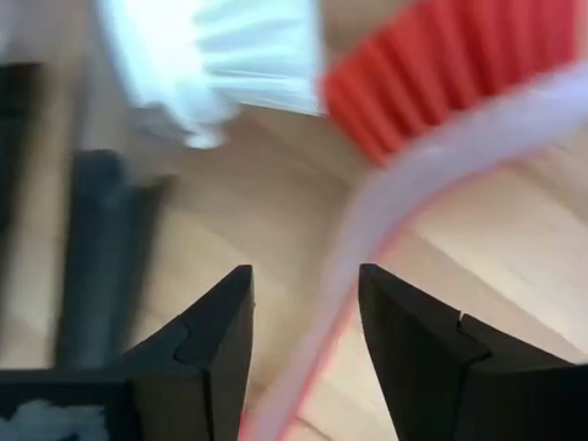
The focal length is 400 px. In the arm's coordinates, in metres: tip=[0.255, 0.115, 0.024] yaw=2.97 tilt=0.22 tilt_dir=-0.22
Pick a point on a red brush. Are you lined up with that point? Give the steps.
Red brush: at (466, 86)
Spot straight below the gripper: (328, 248)
Offset right in the image ≈ 0.035 m
Offset up in the image ≈ 0.053 m
Image right, in the arm's axes = (cos(yaw), sin(yaw)) = (cos(2.97), sin(2.97)) = (-0.985, 0.171)
Image up, in the arm's axes = (-sin(yaw), cos(yaw)) = (-0.171, -0.985)
Move = offset right × image right + offset up × image up = 0.035 × (-0.985, 0.171) + 0.053 × (-0.171, -0.985) = (-0.044, -0.046) m
Goal = tip + move = (0.255, 0.115) + (-0.044, -0.046) = (0.211, 0.069) m
Length of the move = √((-0.044)² + (-0.046)²) = 0.064 m
Lined up (within 0.02 m)? 0.064 ≥ 0.02, so no
